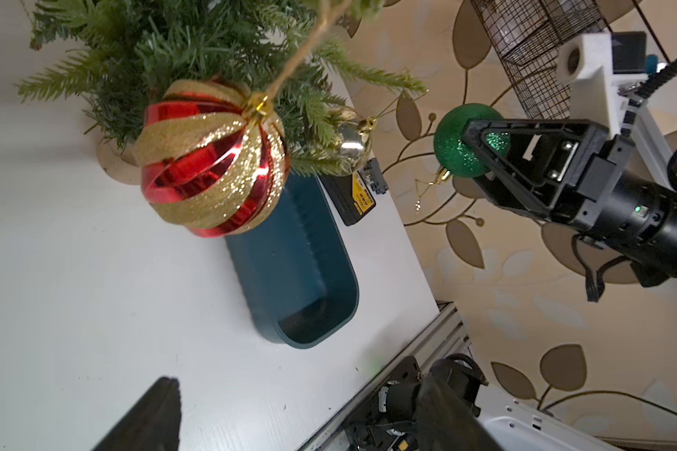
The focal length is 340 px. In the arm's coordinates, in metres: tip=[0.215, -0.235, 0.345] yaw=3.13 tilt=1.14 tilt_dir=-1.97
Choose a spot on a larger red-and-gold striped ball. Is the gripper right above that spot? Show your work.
Larger red-and-gold striped ball: at (211, 155)
Where the gripper would land: (75, 412)
Error right in the picture ≈ -0.025 m (as if seen from straight overhead; perspective puts the point's pixel right of the landing spot)
Error up in the picture ≈ 0.084 m
Picture right, in the arm's axes = (cos(yaw), sin(yaw)) = (cos(3.13), sin(3.13)) = (-1.000, 0.012)
Picture up, in the arm's axes = (-sin(yaw), cos(yaw)) = (-0.012, -1.000)
Move = error right × picture right + error up × picture up = -0.025 × (-1.000, 0.012) + 0.084 × (-0.012, -1.000) = (0.024, -0.084) m
New position = tip + move = (0.215, -0.235) + (0.024, -0.084) = (0.239, -0.319) m
Length of the move = √(0.024² + (-0.084)²) = 0.087 m
Lined up (within 0.02 m)? 0.087 ≥ 0.02, so no
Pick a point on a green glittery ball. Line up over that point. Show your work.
Green glittery ball: at (457, 157)
Where the gripper would land: (75, 412)
Error right in the picture ≈ 0.177 m
Error up in the picture ≈ 0.168 m
Picture right, in the arm's axes = (cos(yaw), sin(yaw)) = (cos(3.13), sin(3.13)) = (-1.000, 0.012)
Picture up, in the arm's axes = (-sin(yaw), cos(yaw)) = (-0.012, -1.000)
Move = error right × picture right + error up × picture up = 0.177 × (-1.000, 0.012) + 0.168 × (-0.012, -1.000) = (-0.179, -0.166) m
New position = tip + move = (0.215, -0.235) + (-0.179, -0.166) = (0.036, -0.401) m
Length of the move = √((-0.179)² + (-0.166)²) = 0.244 m
Lined up to begin with (within 0.02 m)? 0.244 ≥ 0.02, so no
